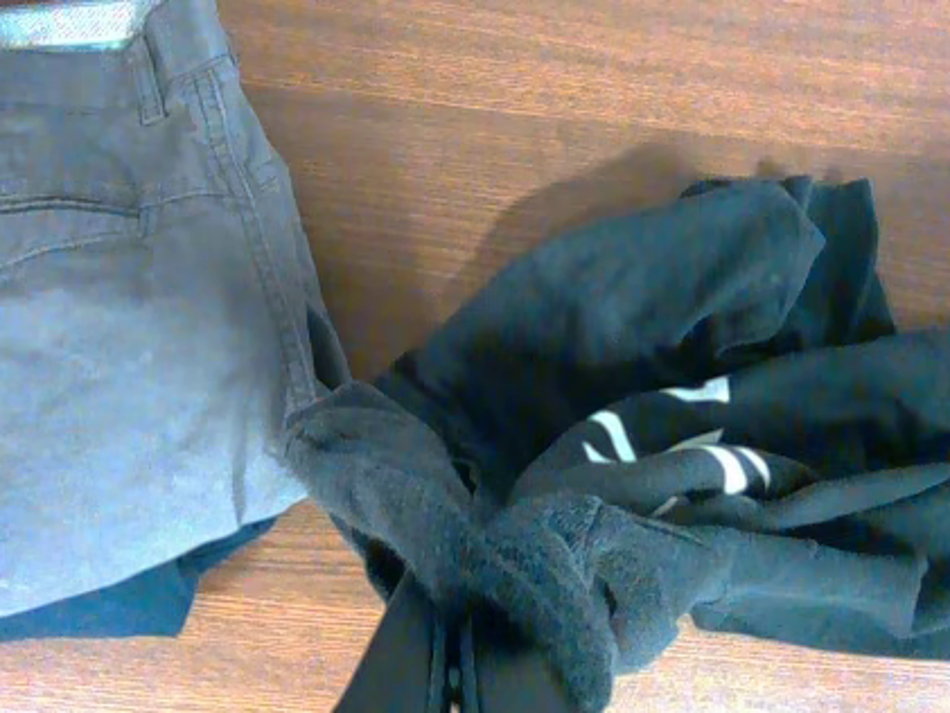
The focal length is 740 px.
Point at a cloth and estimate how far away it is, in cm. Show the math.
Pixel: (788, 472)
Edge pixels: (717, 182), (765, 638)
Size in pixels = sqrt((765 - 717)**2 + (638 - 182)**2) = 459 px
Actual size ~ 23.6 cm
Depth = focal length * actual size / size in pixels = 740 * 23.6 / 459 = 38.0 cm
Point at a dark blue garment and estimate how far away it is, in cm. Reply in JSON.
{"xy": [141, 605], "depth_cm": 32.0}
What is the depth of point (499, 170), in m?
0.423
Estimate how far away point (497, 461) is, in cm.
35.8
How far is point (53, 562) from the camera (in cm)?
29.0
